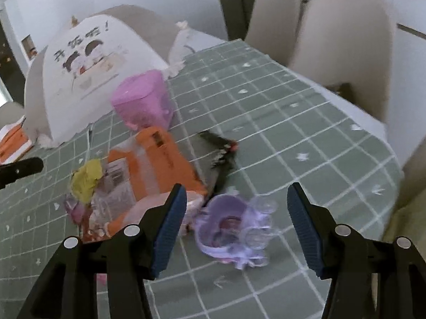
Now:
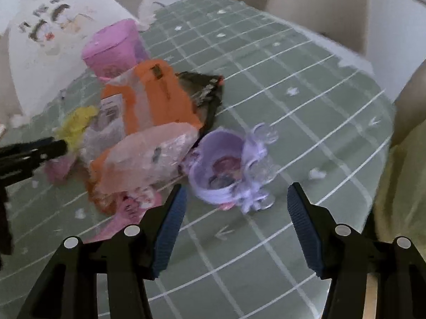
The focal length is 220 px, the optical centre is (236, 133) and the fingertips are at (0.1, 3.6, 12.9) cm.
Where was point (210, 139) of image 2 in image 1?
[217, 201]
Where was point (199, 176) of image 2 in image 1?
[205, 231]
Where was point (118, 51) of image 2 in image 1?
[145, 103]
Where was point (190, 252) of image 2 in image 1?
[189, 293]
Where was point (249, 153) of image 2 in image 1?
[248, 219]
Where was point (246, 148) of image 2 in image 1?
[246, 215]
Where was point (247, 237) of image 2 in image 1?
[240, 288]
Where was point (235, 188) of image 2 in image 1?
[232, 249]
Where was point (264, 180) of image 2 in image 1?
[258, 246]
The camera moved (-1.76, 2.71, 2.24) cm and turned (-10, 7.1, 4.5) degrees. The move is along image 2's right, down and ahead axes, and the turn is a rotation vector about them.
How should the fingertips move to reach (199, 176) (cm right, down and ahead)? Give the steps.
Match in image 1: (205, 231)
Lens distortion: too large to triangulate
Depth ≈ 17.9 cm
Right of the camera = (x - centre x) · depth / focal length = (199 - 236) · 17.9 / 220 = -3.0 cm
Down from the camera = (y - centre y) · depth / focal length = (176 - 133) · 17.9 / 220 = 3.5 cm
Offset = (right, down, depth) - fingertips = (-3.0, 3.5, 17.9) - (0.1, 3.6, 12.9) = (-3.1, -0.1, 5.0) cm
Would the fingertips close on that exact spot? no
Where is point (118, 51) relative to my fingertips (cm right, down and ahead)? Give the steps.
Match in image 1: (145, 103)
Lens distortion: too large to triangulate
Depth ≈ 24.8 cm
Right of the camera ≈ -15.7 cm
Down from the camera ≈ -10.8 cm
Offset = (right, down, depth) - fingertips = (-15.7, -10.8, 24.8) - (0.1, 3.6, 12.9) = (-15.8, -14.4, 11.9) cm
Would the fingertips close on that exact spot? no
